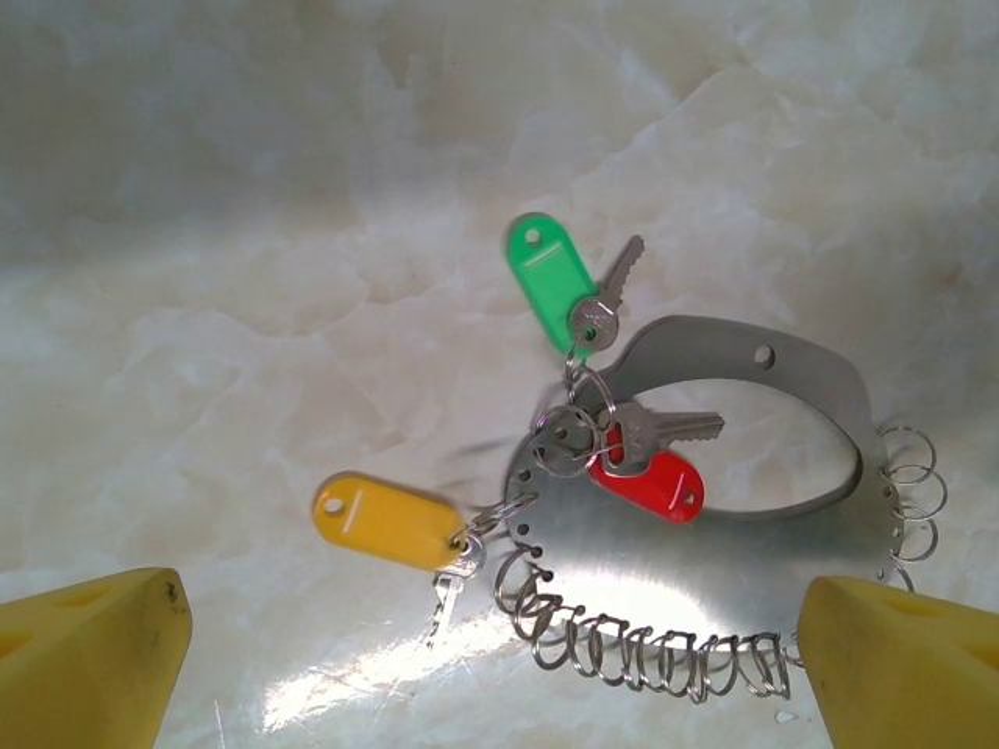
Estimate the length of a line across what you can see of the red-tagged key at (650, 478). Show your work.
Physical size ≈ 2.1 cm
Opposite edges: (637, 504), (665, 452)
Size in pixels = √((665 − 637)² + (504 − 452)²) = 59 px
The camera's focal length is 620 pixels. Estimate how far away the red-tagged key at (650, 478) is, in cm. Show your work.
Distance from the camera = focal length × physical size ÷ size in pixels = 620 × 2.1 ÷ 59 = 22.1 cm
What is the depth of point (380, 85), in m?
0.180
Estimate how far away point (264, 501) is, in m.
0.184
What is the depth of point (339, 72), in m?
0.177
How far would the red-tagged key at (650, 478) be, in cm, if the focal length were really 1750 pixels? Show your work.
Distance from the camera = focal length × physical size ÷ size in pixels = 1750 × 2.1 ÷ 59 = 62.3 cm
